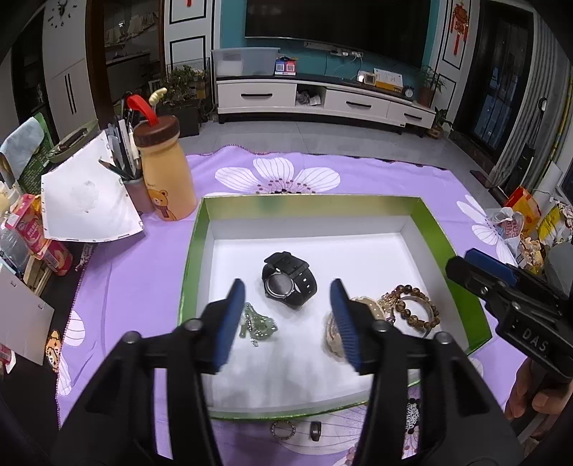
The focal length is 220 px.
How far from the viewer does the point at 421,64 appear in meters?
1.421

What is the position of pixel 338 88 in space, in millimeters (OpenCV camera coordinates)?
(409, -1099, 1455)

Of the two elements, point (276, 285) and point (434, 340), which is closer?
point (434, 340)

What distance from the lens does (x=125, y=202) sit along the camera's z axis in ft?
0.813

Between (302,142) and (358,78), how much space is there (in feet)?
3.164

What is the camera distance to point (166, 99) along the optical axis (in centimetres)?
136.3

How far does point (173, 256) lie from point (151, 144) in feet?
0.463

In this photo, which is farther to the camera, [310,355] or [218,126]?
[218,126]

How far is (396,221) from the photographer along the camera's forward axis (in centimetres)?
28.4

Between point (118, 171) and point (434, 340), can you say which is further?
point (118, 171)

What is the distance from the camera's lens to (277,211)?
0.812 ft

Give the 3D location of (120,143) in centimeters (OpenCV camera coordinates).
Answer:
(-26.0, -13.1, 25.4)

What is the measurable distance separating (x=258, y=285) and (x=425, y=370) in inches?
7.84

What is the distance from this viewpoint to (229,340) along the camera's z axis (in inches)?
3.20

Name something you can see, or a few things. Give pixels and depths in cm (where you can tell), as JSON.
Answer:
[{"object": "tan bottle", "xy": [165, 172], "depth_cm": 24.3}, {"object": "black watch", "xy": [289, 280]}]

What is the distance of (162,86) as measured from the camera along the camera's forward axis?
1269mm

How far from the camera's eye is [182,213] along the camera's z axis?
0.291m

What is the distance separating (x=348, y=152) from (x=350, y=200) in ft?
4.300
